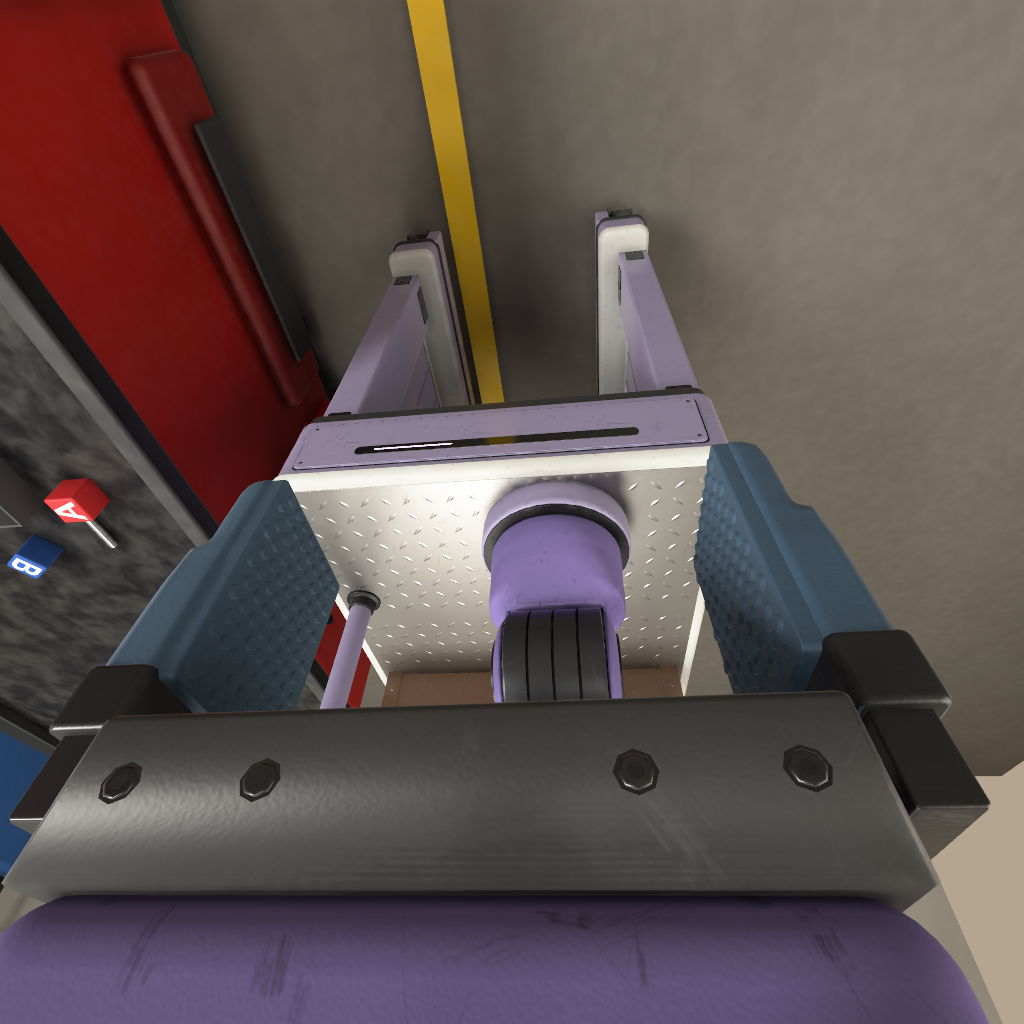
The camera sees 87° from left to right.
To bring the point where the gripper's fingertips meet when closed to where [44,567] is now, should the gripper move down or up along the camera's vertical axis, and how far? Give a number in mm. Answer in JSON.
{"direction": "down", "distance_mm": 85}

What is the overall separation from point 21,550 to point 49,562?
0.128 ft

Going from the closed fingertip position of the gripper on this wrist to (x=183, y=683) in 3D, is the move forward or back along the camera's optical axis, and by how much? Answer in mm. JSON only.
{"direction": "back", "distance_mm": 45}

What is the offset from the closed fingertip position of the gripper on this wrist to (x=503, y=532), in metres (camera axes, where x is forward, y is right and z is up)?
(0.519, -0.008, -0.022)

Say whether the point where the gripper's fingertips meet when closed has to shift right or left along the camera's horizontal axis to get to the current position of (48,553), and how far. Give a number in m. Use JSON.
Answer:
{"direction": "left", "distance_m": 0.744}

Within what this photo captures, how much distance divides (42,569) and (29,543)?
4.5cm

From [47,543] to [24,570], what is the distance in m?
0.052

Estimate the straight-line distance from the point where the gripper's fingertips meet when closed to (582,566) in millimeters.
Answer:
464

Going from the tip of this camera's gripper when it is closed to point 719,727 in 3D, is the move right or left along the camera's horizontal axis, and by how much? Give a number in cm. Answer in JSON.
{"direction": "right", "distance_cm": 2.6}

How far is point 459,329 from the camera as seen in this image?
1444 mm

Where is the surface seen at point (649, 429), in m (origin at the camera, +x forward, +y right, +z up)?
(0.645, 0.166, 0.100)

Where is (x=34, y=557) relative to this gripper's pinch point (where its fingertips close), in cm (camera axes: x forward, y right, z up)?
(71.3, -75.2, -6.9)

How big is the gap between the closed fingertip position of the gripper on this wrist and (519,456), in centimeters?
51.7

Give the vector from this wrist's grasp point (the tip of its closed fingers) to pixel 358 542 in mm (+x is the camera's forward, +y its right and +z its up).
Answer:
(604, -209, -39)

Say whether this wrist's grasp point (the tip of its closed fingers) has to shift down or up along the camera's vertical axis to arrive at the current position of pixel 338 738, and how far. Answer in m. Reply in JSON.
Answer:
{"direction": "down", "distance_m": 0.025}

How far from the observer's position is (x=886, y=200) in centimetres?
124.7

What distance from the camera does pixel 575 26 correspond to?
105.8 cm

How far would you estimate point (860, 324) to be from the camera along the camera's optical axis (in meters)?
1.457

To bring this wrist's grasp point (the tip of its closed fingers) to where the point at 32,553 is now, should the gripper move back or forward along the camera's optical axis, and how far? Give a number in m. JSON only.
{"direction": "forward", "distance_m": 0.713}

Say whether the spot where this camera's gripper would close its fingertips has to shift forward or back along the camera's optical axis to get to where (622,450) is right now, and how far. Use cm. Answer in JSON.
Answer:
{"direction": "forward", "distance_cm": 49.7}
